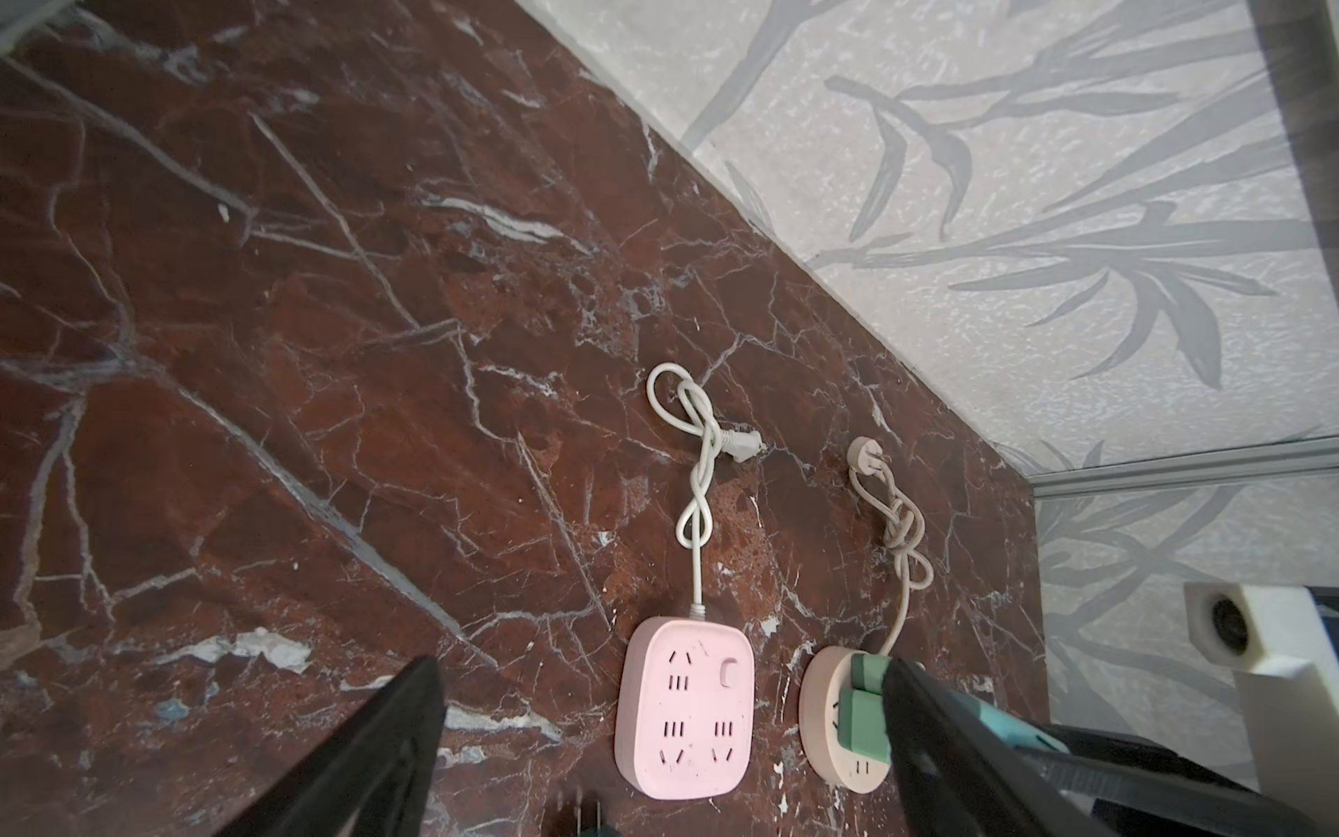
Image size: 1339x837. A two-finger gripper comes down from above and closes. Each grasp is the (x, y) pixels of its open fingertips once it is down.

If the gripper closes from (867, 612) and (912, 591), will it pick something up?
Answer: No

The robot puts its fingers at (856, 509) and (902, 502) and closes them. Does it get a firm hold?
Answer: Yes

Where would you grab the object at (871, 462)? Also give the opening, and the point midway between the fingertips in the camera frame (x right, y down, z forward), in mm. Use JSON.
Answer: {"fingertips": [[875, 528], [918, 570]], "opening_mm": 86, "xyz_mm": [252, 136, 513]}

